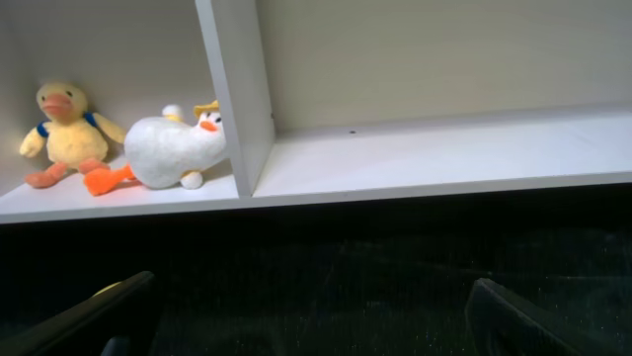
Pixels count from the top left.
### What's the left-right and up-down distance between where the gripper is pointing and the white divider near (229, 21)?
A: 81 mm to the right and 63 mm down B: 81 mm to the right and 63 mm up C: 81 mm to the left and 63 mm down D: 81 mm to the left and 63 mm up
D

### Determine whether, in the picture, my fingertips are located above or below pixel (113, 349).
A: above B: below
A

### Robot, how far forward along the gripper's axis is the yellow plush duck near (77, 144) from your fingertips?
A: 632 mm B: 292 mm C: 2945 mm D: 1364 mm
B

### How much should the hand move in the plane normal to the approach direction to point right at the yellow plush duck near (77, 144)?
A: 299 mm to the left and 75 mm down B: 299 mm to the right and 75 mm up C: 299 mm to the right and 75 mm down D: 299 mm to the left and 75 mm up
A

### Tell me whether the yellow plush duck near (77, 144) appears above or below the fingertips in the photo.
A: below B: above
B

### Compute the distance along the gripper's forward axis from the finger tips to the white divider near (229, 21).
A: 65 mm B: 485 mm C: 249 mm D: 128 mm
C

